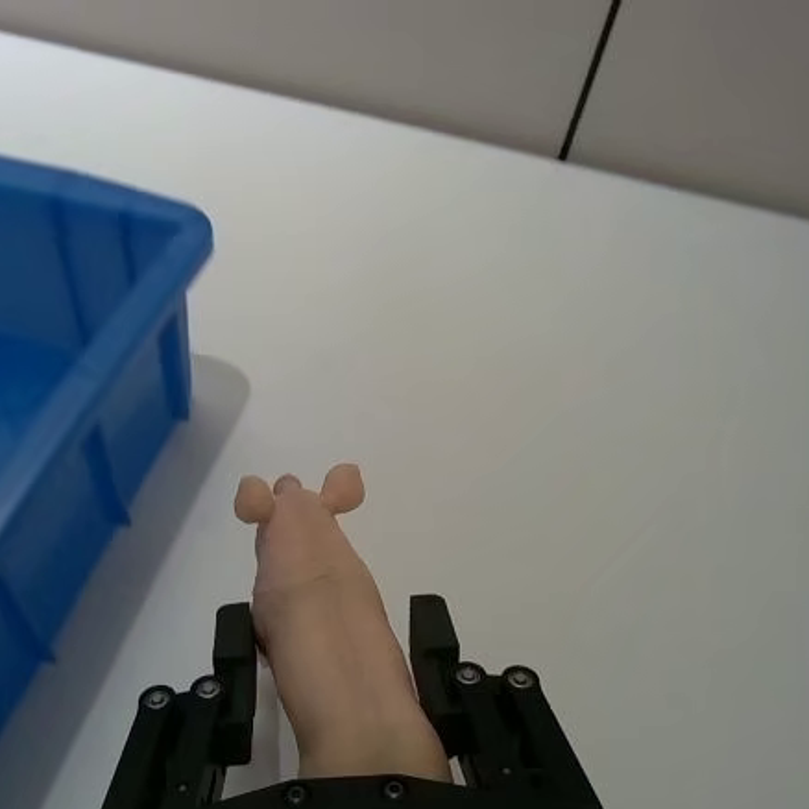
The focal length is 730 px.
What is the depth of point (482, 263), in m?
0.33
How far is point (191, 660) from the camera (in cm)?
20.6
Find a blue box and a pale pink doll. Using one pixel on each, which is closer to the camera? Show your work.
Blue box: pixel (2, 202), depth: about 23.0 cm
Pale pink doll: pixel (318, 599), depth: about 15.6 cm
Compare the depths: 15.6 < 23.0
Closer to the camera: pale pink doll
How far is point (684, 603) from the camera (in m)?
0.23
